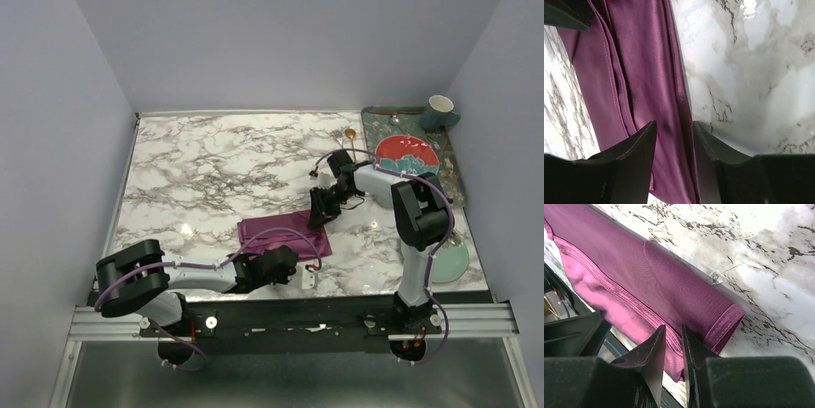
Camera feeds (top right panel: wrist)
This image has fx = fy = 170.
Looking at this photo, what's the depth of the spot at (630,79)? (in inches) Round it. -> I'd say 7in.
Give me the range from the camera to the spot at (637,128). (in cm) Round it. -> The depth is 18cm.
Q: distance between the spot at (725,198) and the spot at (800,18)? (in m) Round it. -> It's about 0.10m.
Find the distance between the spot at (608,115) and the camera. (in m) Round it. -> Approximately 0.21m.
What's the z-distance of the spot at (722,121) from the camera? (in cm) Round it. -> 14cm.
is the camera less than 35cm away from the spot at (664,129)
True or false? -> True
